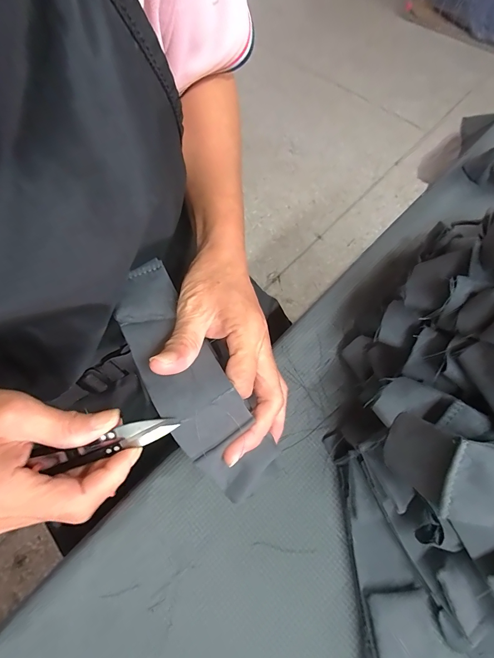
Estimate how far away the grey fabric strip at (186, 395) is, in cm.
22.1
